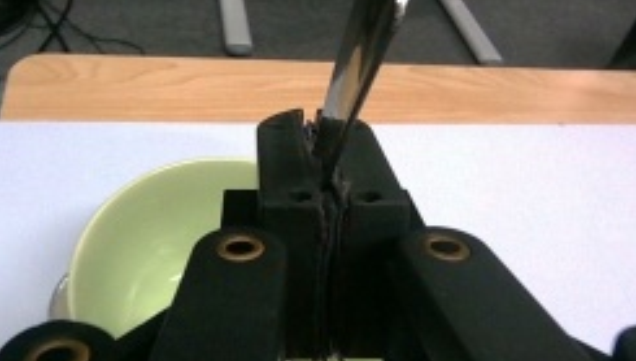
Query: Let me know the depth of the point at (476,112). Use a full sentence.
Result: The distance from the camera to the point at (476,112) is 46.2 centimeters.
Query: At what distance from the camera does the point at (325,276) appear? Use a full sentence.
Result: The point at (325,276) appears at a camera distance of 8.2 centimeters.
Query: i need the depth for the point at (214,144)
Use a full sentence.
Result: Along the camera's viewing axis, the point at (214,144) is 34.4 centimeters out.
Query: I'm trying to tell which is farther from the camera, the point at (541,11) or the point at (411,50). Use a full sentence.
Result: Between the point at (541,11) and the point at (411,50), the one lying at greater depth is the point at (541,11).
